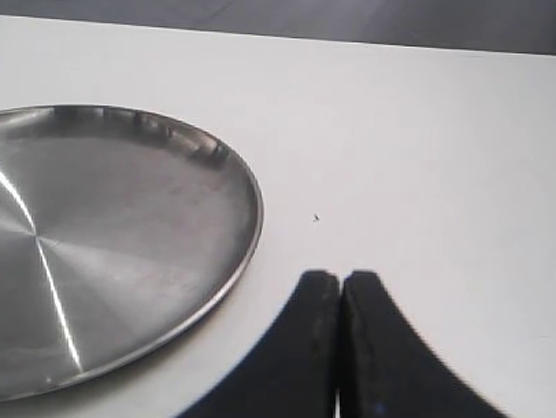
Depth of the spot at pixel 152,273 from the viewer? [cm] Return JSON. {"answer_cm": 37.1}
Depth of the spot at pixel 95,340 from the viewer? [cm] Return JSON. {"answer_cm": 33.3}
Depth of the spot at pixel 273,193 from the viewer? [cm] Return JSON. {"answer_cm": 44.1}
Depth of the spot at pixel 222,262 from the viewer? [cm] Return JSON. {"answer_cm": 37.3}
Depth of the spot at pixel 47,309 from the viewer? [cm] Return JSON. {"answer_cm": 35.1}
